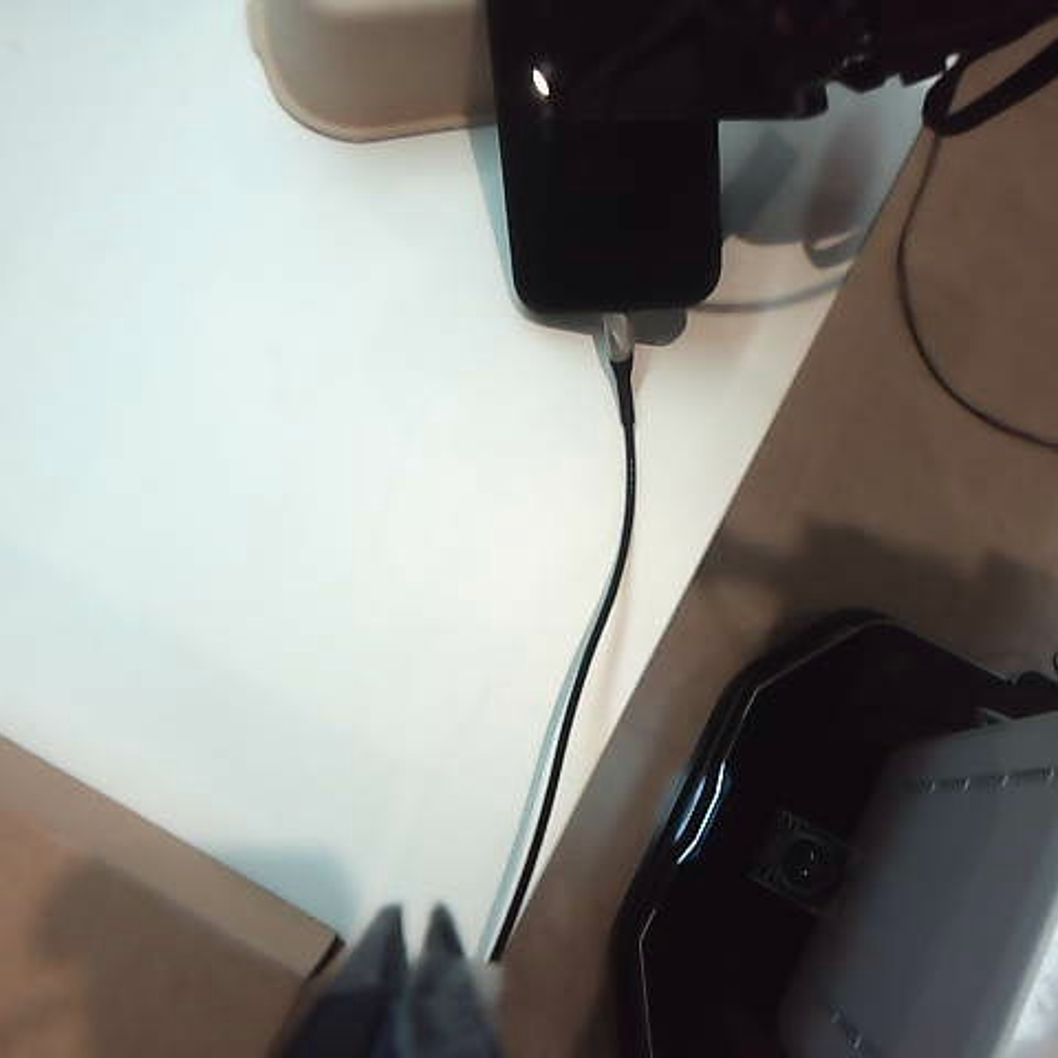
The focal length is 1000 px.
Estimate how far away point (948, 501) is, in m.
1.18
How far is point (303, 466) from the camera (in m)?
0.39
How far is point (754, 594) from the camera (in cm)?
114.4
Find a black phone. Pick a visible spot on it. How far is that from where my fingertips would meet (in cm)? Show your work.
Where the fingertips would meet: at (414, 933), depth: about 9.5 cm
Black phone: at (609, 166), depth: about 37.3 cm
Forward = object depth - fingertip depth = 37.3 - 9.5 = 27.8 cm
Right of the fingertips: about 4.5 cm
Down from the fingertips: about -17.4 cm
Total distance = sqrt(forward^2 + right^2 + down^2) = sqrt(27.8^2 + 4.5^2 + (-17.4)^2) = 33.1 cm
